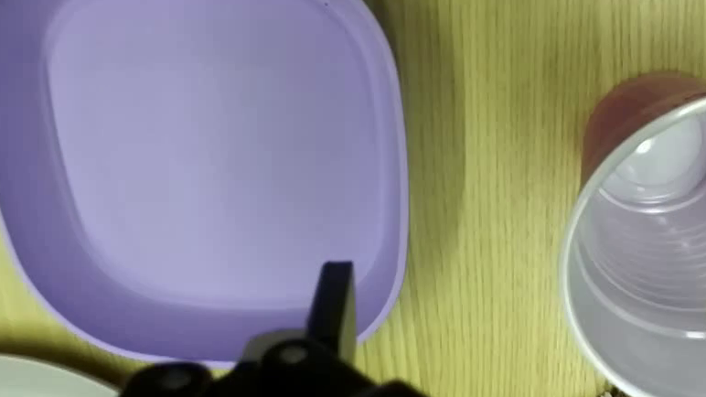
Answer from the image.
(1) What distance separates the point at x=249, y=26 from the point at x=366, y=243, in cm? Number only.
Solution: 10.8
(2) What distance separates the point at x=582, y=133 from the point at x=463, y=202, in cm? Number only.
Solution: 5.9
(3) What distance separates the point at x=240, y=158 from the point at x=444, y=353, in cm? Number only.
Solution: 13.5
